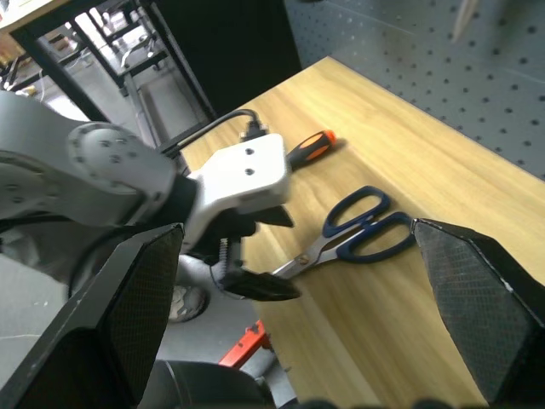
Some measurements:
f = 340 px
Prompt: How far off is the surface at (333, 374) from the surface at (225, 161)?
(1) 40.6 centimetres
(2) 19.0 centimetres
Response: 2

Prompt: What distance separates the surface at (406, 19) from the camera?
(1) 20.8 centimetres
(2) 35.0 centimetres
(3) 12.4 centimetres
(4) 58.9 centimetres
Response: 2

Prompt: Give me the depth of the surface at (438, 165).
(1) 52.1 centimetres
(2) 35.5 centimetres
Response: 2

Prompt: The surface at (40, 163) — depth?
(1) 9.3 centimetres
(2) 4.9 centimetres
(3) 17.5 centimetres
Response: 3

Prompt: Give me the range from the camera to the surface at (386, 123).
(1) 66.8 centimetres
(2) 105.7 centimetres
(3) 42.2 centimetres
Response: 3

Prompt: The surface at (333, 374) — depth?
(1) 26.9 centimetres
(2) 48.9 centimetres
Response: 1

